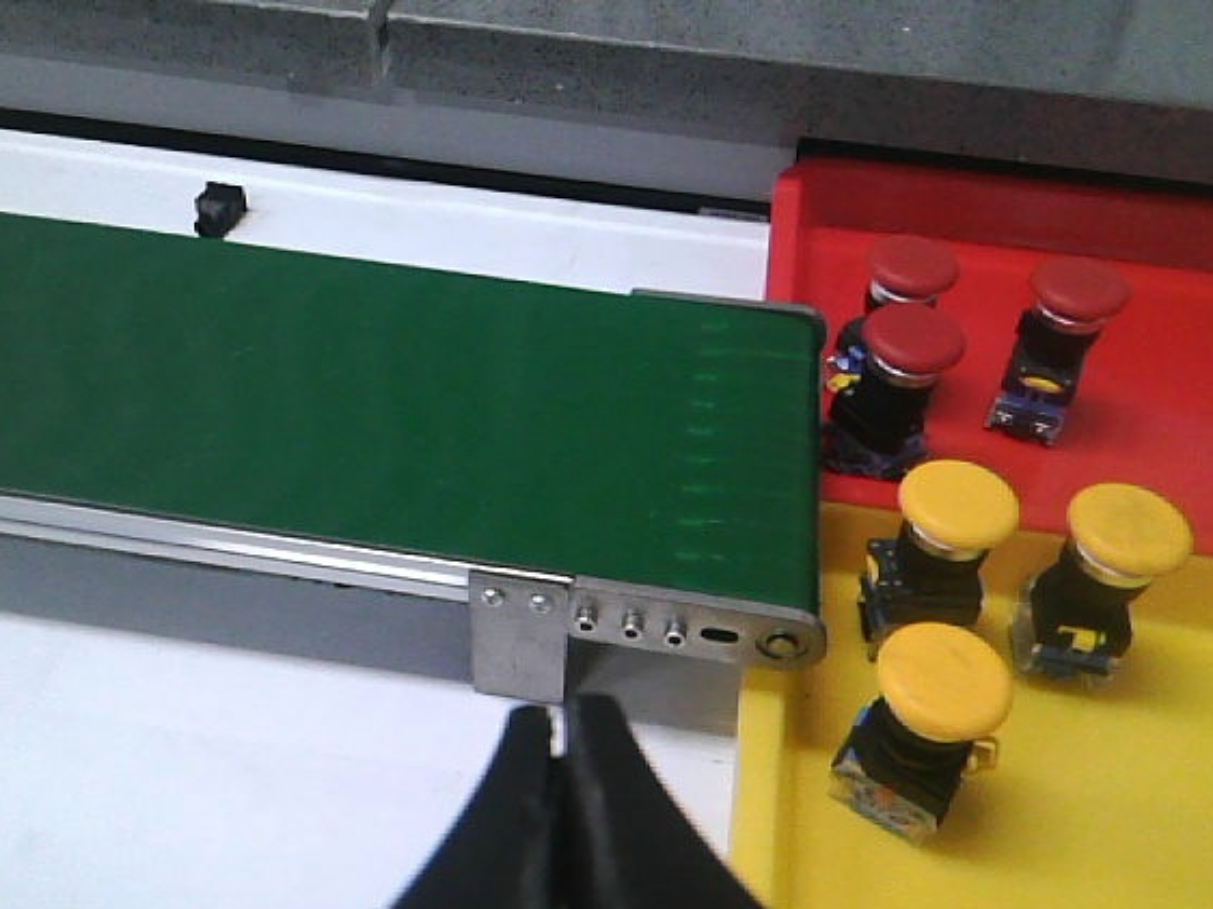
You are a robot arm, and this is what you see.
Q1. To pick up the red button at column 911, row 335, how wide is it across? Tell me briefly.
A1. About 3.7 cm across.

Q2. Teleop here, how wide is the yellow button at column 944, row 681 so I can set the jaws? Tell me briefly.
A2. Approximately 3.7 cm.

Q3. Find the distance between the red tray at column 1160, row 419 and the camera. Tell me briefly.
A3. 48.8 cm, roughly.

